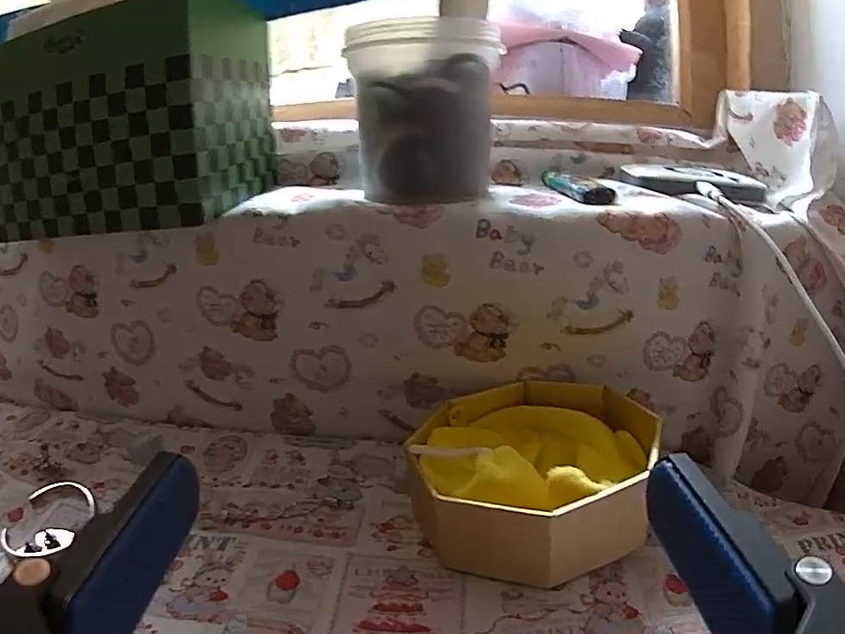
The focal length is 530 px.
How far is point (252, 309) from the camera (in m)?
0.29
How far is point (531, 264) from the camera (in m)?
0.27
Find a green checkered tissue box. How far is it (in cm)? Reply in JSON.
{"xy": [127, 116], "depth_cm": 23.6}
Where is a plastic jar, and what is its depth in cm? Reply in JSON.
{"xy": [420, 73], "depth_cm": 26.2}
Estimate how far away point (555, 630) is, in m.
0.17
